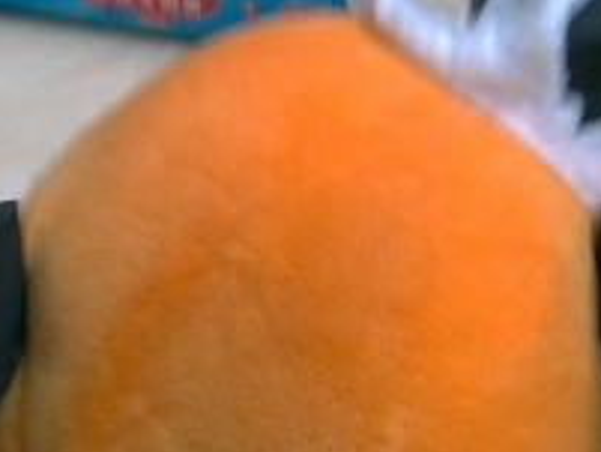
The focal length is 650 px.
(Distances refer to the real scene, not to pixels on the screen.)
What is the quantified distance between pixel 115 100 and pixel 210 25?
0.06 meters

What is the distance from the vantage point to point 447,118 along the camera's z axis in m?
0.09

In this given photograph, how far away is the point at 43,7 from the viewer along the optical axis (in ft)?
0.89

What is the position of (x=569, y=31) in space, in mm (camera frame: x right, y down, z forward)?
(39, -28, 96)

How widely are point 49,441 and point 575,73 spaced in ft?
0.29

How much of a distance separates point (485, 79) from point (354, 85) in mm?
19

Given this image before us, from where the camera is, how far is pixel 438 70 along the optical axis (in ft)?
0.32

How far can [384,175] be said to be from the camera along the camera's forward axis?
3.42 inches

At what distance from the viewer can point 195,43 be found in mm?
291

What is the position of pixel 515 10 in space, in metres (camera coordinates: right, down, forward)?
(0.033, -0.033, 0.100)

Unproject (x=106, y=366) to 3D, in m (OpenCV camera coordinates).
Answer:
(-0.024, 0.017, 0.078)

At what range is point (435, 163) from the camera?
0.292ft

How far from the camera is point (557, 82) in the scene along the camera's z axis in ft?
0.33

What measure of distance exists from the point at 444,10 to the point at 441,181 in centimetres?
30.3

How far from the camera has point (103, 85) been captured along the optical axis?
0.26 meters

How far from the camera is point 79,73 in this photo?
26.0 centimetres

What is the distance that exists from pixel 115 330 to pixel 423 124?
0.163 ft

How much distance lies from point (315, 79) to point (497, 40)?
3.0 centimetres
